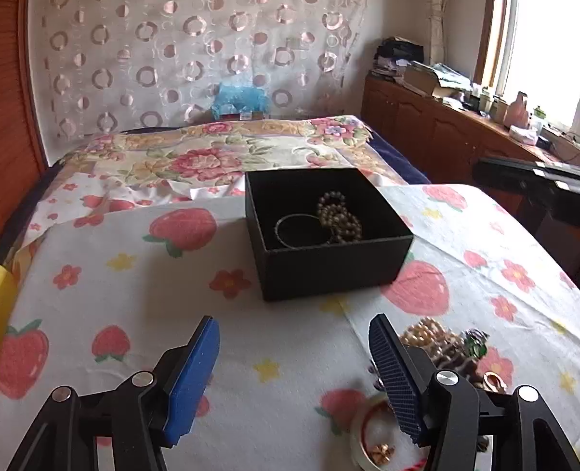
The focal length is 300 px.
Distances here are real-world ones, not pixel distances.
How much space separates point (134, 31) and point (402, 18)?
1.98m

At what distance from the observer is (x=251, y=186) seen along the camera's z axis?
304 mm

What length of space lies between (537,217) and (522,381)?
147.0cm

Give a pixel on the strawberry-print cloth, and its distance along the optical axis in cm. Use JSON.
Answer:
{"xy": [113, 274], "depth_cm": 25.0}

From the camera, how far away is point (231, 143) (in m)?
1.21

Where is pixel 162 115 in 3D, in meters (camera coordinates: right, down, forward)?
(-0.891, -0.844, 1.818)

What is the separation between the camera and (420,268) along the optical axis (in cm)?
28.8

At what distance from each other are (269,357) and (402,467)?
0.414 ft

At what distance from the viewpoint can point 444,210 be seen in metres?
0.39

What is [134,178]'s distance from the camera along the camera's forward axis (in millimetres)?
951

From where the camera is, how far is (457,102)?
4.790 feet

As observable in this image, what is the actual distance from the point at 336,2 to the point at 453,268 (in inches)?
84.58

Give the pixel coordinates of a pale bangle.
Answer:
[358, 447]

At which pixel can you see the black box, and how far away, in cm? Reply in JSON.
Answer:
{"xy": [335, 262], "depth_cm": 22.9}

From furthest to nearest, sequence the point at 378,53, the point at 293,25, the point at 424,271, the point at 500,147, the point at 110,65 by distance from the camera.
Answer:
1. the point at 378,53
2. the point at 293,25
3. the point at 110,65
4. the point at 500,147
5. the point at 424,271

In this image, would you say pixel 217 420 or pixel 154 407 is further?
pixel 217 420

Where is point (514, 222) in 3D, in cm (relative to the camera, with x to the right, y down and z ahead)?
(36.9, -2.4, 38.4)

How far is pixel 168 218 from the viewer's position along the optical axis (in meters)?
0.32

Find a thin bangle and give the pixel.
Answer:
(296,231)

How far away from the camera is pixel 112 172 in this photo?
0.94 metres

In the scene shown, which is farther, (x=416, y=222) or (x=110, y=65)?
(x=110, y=65)

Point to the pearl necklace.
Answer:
(339, 219)
